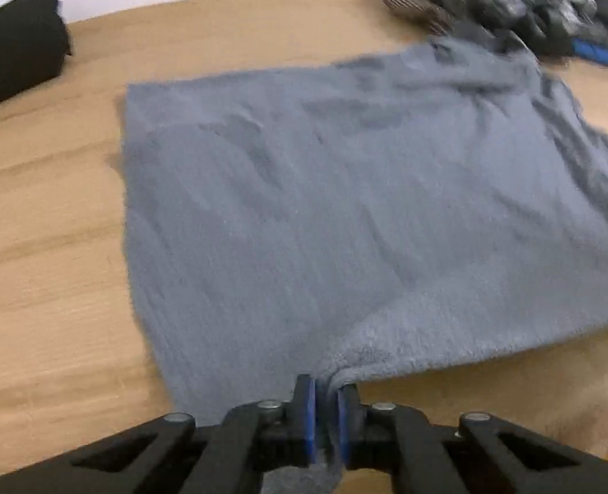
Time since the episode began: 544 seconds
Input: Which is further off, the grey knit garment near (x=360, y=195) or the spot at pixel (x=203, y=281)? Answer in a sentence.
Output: Of the pair the grey knit garment near (x=360, y=195) and the spot at pixel (x=203, y=281), the one farther out is the grey knit garment near (x=360, y=195).
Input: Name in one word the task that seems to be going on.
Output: folding
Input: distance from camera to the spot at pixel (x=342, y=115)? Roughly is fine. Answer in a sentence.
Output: The camera is separated from the spot at pixel (x=342, y=115) by 42 cm.
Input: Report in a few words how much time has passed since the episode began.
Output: 544 seconds
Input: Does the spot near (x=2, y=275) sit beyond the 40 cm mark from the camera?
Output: no
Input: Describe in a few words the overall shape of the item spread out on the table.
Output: roughly rectangular, with one corner lifted
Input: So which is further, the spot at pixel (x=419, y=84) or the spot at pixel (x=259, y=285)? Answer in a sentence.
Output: Of the spot at pixel (x=419, y=84) and the spot at pixel (x=259, y=285), the one with the larger depth is the spot at pixel (x=419, y=84).
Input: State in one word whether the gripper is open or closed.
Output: closed
